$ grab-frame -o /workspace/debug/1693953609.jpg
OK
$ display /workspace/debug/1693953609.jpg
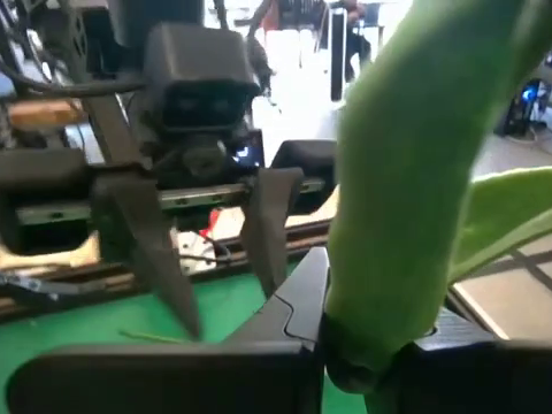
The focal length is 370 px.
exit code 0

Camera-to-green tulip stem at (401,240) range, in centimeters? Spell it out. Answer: five centimetres
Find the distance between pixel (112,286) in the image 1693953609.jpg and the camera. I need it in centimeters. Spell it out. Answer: fifty-two centimetres
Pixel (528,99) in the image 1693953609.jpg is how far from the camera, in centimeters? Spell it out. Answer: two hundred eighty-one centimetres
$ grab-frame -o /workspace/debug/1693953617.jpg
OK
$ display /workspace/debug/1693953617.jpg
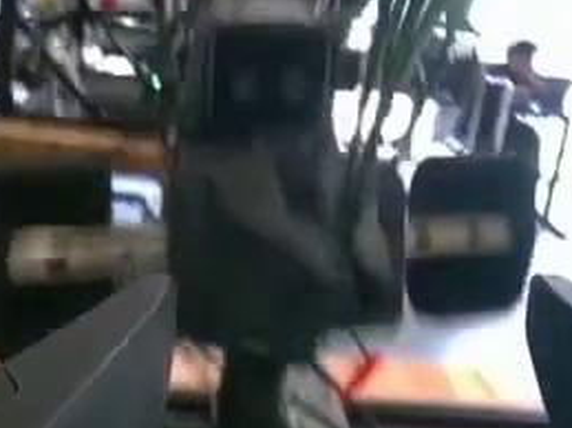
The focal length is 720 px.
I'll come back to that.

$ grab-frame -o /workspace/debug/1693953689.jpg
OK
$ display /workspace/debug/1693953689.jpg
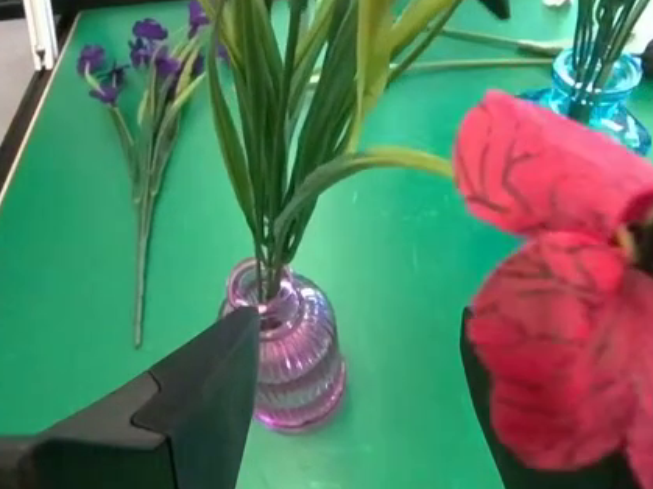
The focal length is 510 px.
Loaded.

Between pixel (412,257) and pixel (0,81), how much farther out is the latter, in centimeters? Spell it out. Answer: one hundred fifty-nine centimetres
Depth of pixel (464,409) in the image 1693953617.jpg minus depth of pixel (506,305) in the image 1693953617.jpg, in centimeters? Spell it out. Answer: forty-one centimetres
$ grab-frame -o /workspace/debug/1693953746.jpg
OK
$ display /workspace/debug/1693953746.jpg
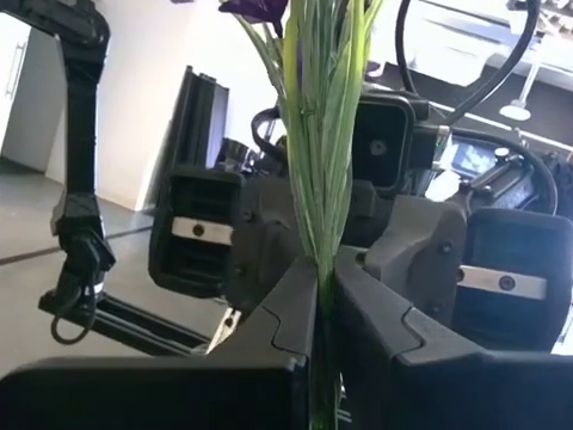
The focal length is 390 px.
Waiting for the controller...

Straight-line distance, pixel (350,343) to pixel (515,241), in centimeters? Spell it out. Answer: twelve centimetres
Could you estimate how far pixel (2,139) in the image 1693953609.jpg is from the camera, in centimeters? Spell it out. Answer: one hundred forty-eight centimetres
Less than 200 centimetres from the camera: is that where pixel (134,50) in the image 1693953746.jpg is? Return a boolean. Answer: false
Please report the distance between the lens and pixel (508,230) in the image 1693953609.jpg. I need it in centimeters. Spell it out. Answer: ten centimetres
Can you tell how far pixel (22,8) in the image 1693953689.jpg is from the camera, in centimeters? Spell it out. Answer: sixty-one centimetres
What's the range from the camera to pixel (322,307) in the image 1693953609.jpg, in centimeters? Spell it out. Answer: seven centimetres
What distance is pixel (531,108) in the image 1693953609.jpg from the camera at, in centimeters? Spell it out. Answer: two hundred eighty-four centimetres
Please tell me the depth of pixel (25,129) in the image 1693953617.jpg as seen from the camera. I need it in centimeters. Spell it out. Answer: one hundred fifty-eight centimetres
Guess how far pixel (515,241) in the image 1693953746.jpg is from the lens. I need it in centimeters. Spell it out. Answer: sixteen centimetres
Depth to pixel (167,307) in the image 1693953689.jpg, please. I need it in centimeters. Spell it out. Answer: thirty-six centimetres
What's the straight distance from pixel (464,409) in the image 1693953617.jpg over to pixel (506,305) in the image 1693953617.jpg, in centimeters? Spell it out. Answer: forty-four centimetres
